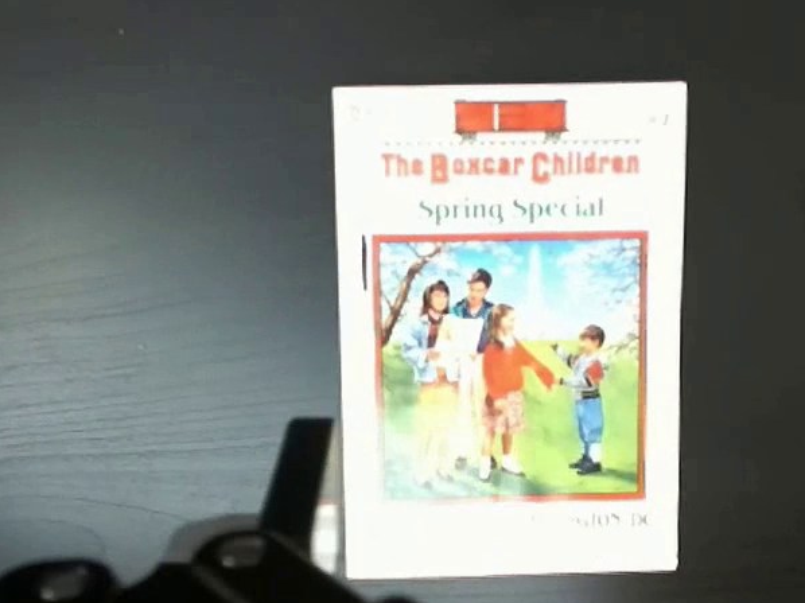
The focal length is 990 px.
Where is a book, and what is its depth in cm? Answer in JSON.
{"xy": [510, 185], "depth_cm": 39.0}
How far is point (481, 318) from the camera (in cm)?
39.6
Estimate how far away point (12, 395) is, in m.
0.393
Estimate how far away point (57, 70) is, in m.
0.378
